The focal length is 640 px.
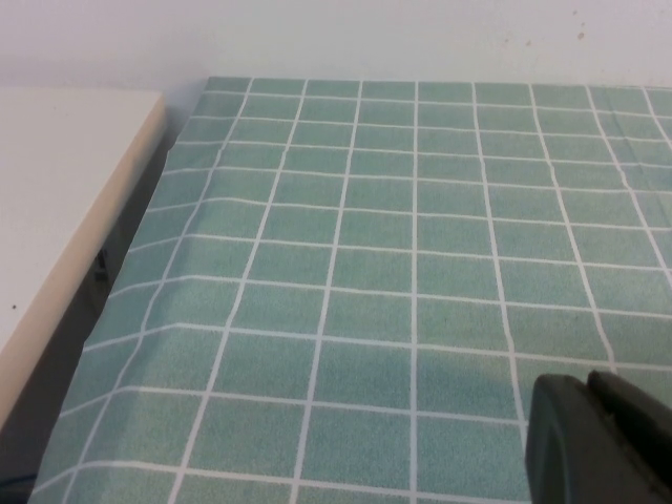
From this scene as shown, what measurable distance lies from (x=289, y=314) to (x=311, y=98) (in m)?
0.266

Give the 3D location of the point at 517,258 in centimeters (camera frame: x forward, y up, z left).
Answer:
(38.4, -0.1, -10.7)

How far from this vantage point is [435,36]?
55.1 cm

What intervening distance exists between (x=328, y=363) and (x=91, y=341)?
0.403 ft

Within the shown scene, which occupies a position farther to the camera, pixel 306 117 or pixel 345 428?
pixel 306 117

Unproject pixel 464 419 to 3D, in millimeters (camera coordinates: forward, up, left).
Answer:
(291, -74, -57)

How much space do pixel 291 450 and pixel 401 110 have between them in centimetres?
33.4

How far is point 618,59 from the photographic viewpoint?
556 millimetres

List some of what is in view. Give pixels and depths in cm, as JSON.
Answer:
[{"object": "white ledge", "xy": [59, 201], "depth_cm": 42.0}]

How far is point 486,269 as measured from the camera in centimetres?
37.6

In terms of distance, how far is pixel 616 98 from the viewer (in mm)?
547

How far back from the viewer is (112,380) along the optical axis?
30.9cm

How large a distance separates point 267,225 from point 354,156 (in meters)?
0.103

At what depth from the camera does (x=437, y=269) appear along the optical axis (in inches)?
14.76

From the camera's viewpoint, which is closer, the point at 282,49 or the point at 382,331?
the point at 382,331

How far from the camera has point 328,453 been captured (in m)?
0.277

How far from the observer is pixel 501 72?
1.868 ft
